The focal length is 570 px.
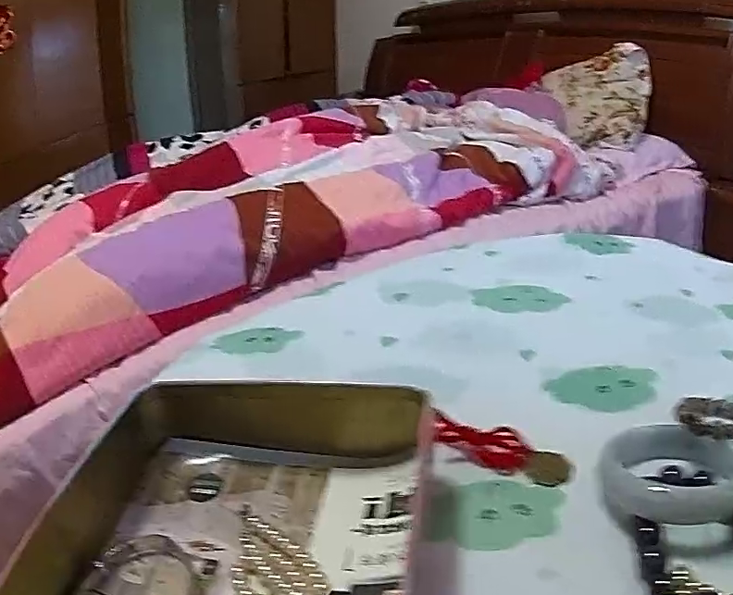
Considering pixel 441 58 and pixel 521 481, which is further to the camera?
pixel 441 58

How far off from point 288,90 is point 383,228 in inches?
104.62

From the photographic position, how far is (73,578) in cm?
19.9

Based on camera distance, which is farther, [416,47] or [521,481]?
[416,47]

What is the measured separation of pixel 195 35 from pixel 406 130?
269.5 cm

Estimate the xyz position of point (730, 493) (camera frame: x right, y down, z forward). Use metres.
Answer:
(0.141, 0.072, 0.179)

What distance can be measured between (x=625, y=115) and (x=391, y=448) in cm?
152.6

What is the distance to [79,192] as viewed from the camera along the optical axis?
5.489ft

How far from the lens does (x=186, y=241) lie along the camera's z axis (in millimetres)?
855

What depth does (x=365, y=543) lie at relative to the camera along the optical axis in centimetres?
21.6

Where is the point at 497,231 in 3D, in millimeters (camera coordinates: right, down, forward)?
(243, -129, 1071)

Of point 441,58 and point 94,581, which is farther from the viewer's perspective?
point 441,58

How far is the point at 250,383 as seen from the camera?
26.1 centimetres

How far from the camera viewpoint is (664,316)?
0.36 m

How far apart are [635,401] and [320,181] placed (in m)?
0.85

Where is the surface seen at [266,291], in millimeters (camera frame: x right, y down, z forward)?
(-157, -15, 889)

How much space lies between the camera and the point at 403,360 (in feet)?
1.15

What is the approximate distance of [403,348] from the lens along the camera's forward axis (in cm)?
36.6

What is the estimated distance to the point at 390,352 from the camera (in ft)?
1.19

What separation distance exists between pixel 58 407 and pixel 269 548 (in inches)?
23.78

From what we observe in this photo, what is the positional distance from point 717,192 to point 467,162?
0.71 metres

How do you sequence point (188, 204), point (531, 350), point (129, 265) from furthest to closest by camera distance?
point (188, 204) → point (129, 265) → point (531, 350)

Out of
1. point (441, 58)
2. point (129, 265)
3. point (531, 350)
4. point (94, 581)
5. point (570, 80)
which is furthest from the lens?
point (441, 58)
